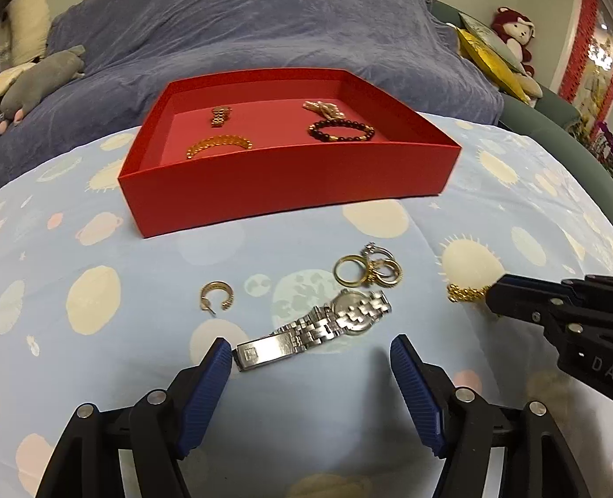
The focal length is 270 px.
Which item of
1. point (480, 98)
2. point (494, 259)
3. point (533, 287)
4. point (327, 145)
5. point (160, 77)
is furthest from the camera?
point (480, 98)

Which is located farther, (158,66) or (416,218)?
(158,66)

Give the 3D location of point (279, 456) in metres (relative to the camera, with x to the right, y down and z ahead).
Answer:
(-0.012, 0.084, 0.087)

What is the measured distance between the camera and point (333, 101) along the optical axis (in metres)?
0.348

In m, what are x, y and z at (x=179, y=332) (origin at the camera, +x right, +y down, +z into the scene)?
(-0.064, 0.040, 0.121)

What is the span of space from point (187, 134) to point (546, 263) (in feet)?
1.263

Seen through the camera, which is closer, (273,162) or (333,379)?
(333,379)

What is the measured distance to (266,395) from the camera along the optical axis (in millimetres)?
106

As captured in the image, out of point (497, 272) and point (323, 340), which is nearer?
point (323, 340)

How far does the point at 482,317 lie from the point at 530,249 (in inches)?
4.75

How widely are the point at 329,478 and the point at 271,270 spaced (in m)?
0.110

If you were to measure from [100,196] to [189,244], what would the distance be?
0.120 metres

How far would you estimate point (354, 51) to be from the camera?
2.564ft

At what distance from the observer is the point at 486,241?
7.42 inches

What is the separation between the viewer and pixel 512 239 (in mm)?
196

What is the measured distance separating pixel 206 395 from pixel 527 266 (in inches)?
9.74

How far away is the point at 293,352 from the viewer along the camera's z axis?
117 mm

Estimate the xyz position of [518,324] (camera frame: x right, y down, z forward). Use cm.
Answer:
(14.3, 4.7, 13.8)

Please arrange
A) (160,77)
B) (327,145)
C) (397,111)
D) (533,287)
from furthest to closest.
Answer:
(160,77) → (397,111) → (327,145) → (533,287)

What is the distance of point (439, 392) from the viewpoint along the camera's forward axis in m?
0.072

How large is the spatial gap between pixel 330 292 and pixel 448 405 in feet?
0.290

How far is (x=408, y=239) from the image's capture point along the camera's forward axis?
0.585 feet

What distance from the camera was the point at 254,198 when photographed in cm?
16.7
